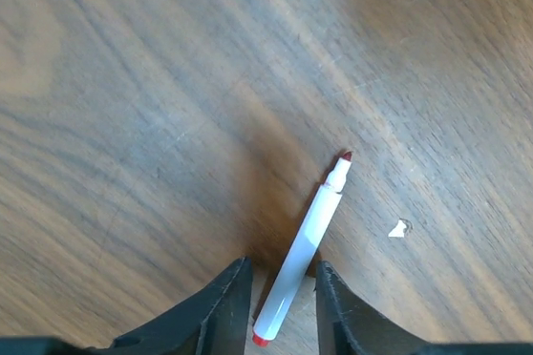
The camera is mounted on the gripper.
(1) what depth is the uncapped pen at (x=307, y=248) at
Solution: 146 millimetres.
